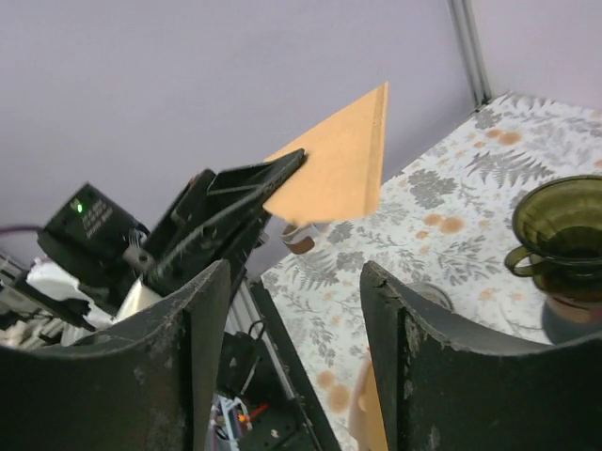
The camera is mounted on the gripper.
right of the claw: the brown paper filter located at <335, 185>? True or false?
True.
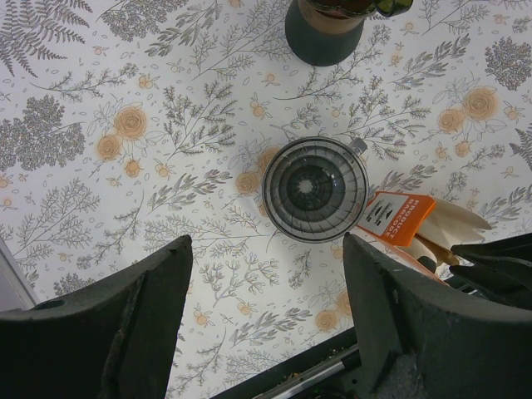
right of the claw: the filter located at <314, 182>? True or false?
True.
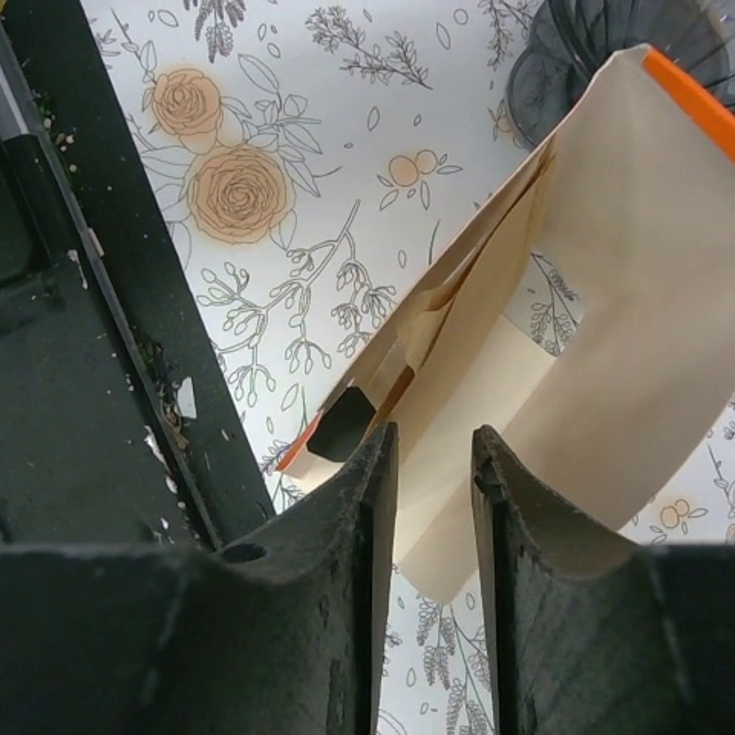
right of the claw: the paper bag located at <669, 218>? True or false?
True.
